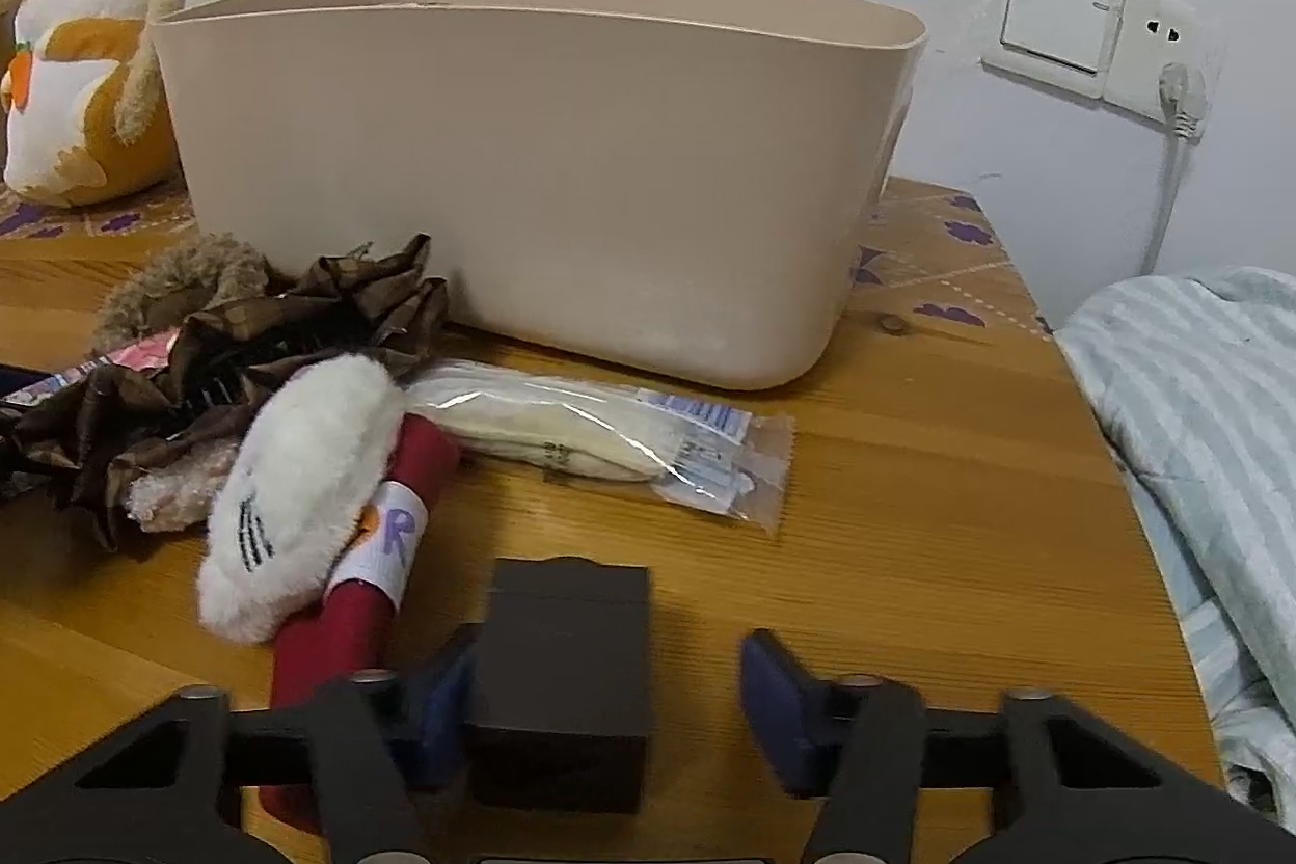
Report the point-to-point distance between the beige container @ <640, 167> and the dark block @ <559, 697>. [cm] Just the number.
14.7
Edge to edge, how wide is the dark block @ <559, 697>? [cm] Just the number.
2.7
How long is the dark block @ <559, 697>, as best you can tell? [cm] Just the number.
4.4
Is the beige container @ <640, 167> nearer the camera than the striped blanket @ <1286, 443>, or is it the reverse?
beige container
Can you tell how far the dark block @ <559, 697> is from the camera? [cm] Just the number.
11.5
